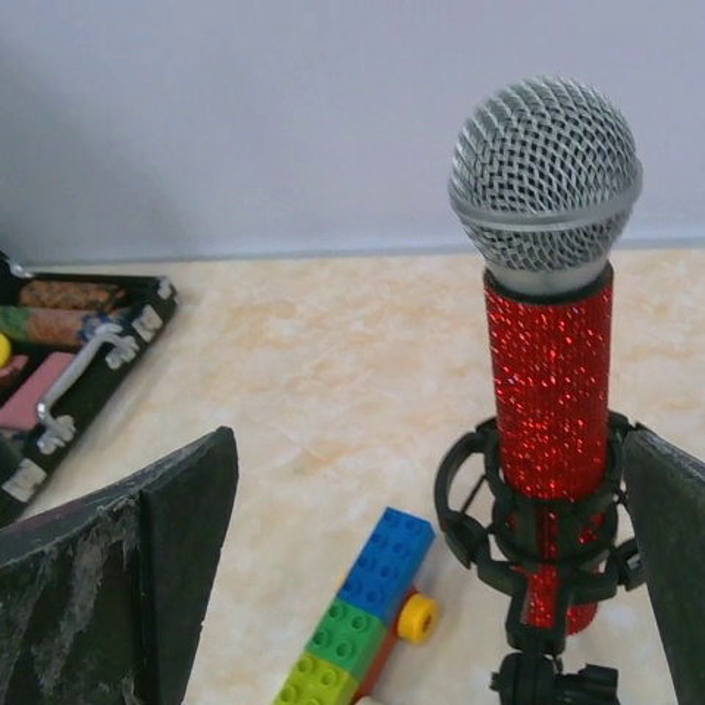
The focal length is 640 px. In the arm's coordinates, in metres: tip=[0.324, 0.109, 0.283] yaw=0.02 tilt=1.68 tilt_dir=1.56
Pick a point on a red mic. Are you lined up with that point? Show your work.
Red mic: pixel (547, 367)
Where the gripper would land if lowered straight down: below the picture
Gap right in the picture ≈ 0.031 m
Gap up in the picture ≈ 0.042 m
Picture right, in the arm's axes = (cos(yaw), sin(yaw)) = (cos(0.02), sin(0.02)) = (1.000, 0.020)
Picture up, in the arm's axes = (-sin(yaw), cos(yaw)) = (-0.020, 1.000)
Move = gap right × picture right + gap up × picture up = 0.031 × (1.000, 0.020) + 0.042 × (-0.020, 1.000) = (0.030, 0.043) m
Target = tip + move = (0.324, 0.109) + (0.030, 0.043) = (0.354, 0.152) m
Length of the move = √(0.030² + 0.043²) = 0.052 m
Lined up (within 0.02 m)? 0.052 ≥ 0.02, so no
